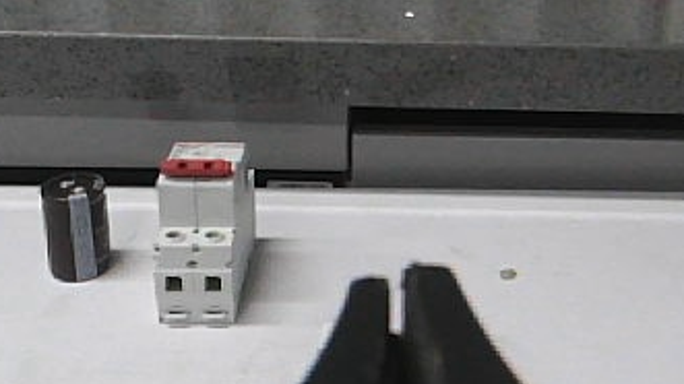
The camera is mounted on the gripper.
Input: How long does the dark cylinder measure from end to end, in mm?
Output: 50
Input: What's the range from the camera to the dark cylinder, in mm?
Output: 476
